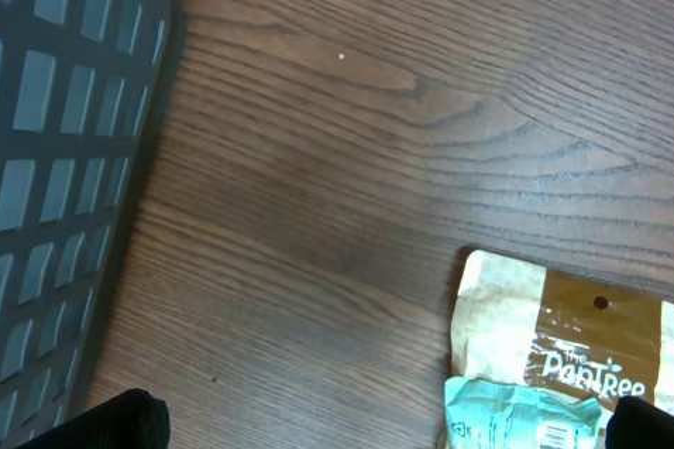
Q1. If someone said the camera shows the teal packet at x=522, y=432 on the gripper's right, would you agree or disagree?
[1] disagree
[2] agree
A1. [2] agree

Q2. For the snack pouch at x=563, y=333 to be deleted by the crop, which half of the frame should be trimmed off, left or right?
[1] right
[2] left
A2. [1] right

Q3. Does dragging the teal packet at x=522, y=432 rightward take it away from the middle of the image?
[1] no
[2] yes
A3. [2] yes

